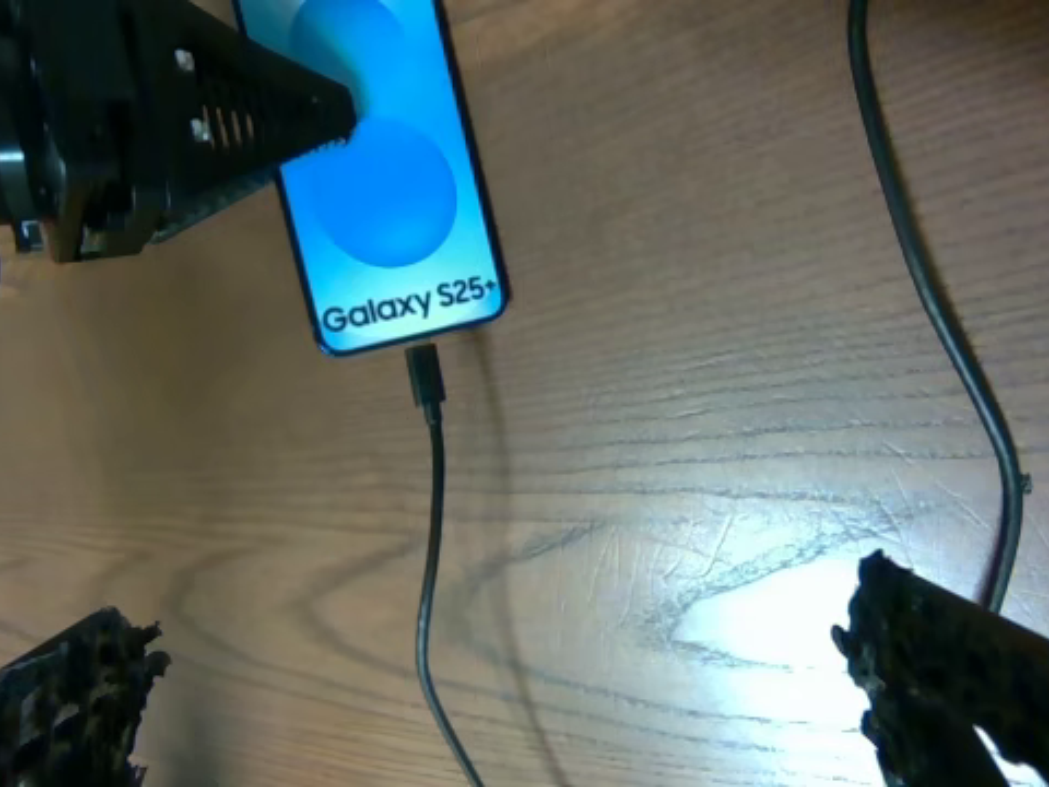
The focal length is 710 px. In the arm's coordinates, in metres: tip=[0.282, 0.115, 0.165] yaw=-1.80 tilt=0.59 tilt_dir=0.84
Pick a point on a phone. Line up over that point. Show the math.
Phone: at (394, 239)
Where the gripper would land: (730, 426)
Gap right in the picture ≈ -0.118 m
Gap up in the picture ≈ 0.064 m
Picture right, in the arm's axes = (cos(yaw), sin(yaw)) = (cos(-1.80), sin(-1.80)) = (-0.227, -0.974)
Picture up, in the arm's axes = (-sin(yaw), cos(yaw)) = (0.974, -0.227)
Move = gap right × picture right + gap up × picture up = -0.118 × (-0.227, -0.974) + 0.064 × (0.974, -0.227) = (0.089, 0.100) m
Target = tip + move = (0.282, 0.115) + (0.089, 0.100) = (0.371, 0.215) m
Length of the move = √(0.089² + 0.100²) = 0.134 m
Lined up before moving (within 0.02 m)? 0.134 ≥ 0.02, so no
